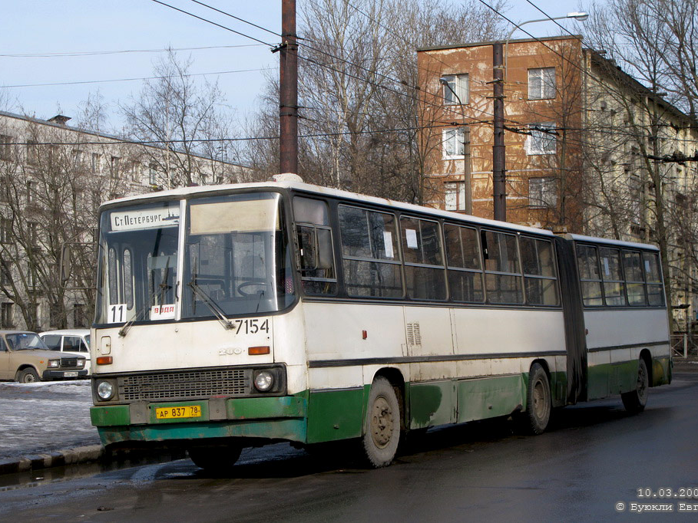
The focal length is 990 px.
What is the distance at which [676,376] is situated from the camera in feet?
104

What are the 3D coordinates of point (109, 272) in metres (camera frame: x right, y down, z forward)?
(-2.54, 0.12, 10.53)

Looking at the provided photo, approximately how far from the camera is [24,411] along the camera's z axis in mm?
16903

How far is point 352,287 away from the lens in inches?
419

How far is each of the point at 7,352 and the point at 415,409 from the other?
67.0 ft

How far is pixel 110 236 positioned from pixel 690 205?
122 ft

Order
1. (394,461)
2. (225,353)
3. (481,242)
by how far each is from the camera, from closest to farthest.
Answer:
(225,353) < (394,461) < (481,242)

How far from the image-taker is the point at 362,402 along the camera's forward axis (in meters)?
10.5

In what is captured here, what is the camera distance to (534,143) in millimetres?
47187

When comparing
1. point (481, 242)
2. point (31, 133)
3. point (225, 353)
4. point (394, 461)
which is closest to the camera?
point (225, 353)

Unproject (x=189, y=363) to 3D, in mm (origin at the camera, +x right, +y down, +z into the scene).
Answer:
(-1577, 1012, 9815)

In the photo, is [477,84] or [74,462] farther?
[477,84]

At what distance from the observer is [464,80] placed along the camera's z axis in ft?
171

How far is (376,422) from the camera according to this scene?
10.8 meters

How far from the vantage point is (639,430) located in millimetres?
14139

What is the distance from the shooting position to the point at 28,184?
4935 centimetres

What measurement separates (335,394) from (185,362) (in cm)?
154

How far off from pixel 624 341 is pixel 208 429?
10.6 m

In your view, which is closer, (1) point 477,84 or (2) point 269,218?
(2) point 269,218

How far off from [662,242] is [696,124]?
17.6 ft

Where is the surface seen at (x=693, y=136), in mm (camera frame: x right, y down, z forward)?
(15865, -5790, 45930)

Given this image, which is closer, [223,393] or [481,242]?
[223,393]

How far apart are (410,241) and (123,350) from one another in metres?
3.72
